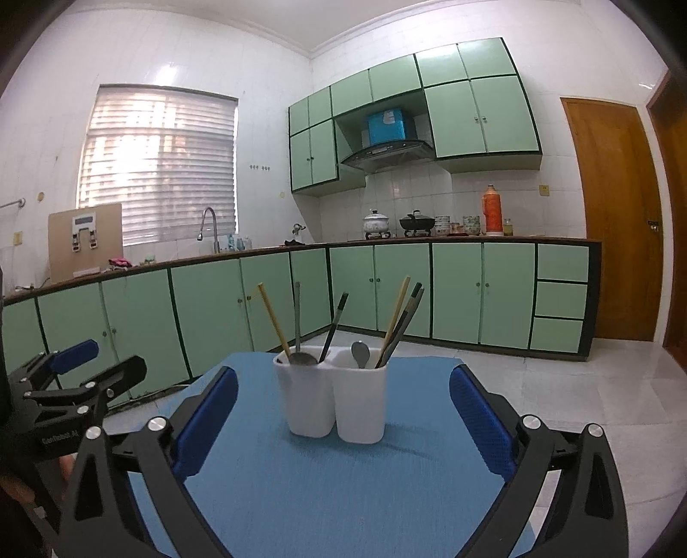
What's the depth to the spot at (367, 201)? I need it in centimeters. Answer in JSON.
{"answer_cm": 259.5}
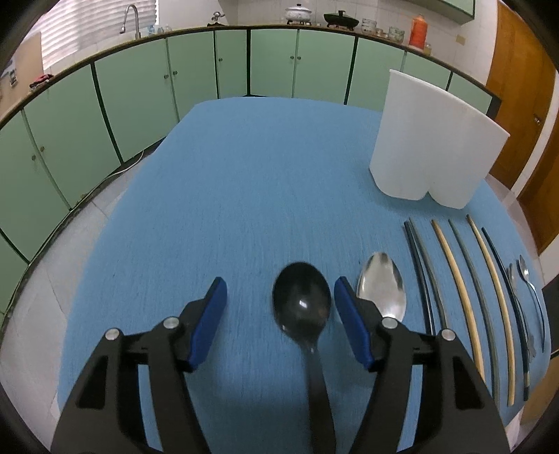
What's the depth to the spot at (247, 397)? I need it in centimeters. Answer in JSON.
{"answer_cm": 9.4}
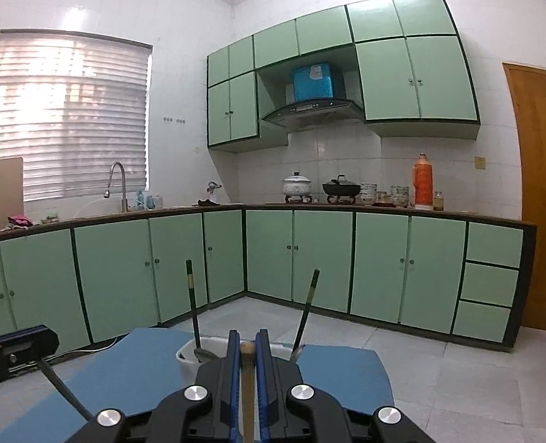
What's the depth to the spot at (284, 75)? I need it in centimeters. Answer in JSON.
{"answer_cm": 238.7}
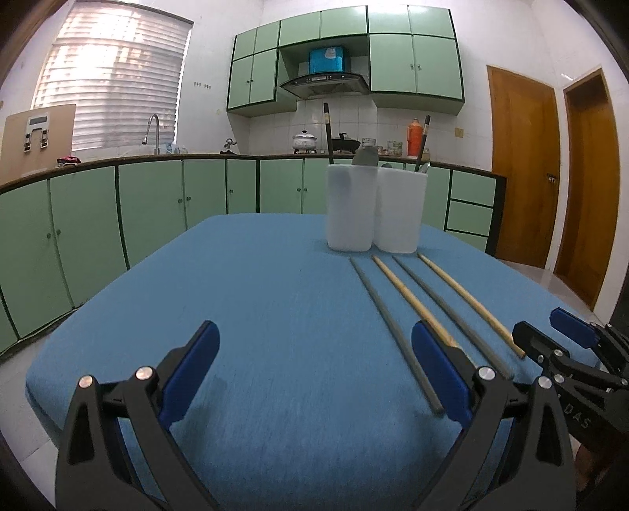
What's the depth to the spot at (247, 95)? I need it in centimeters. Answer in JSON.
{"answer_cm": 203.4}
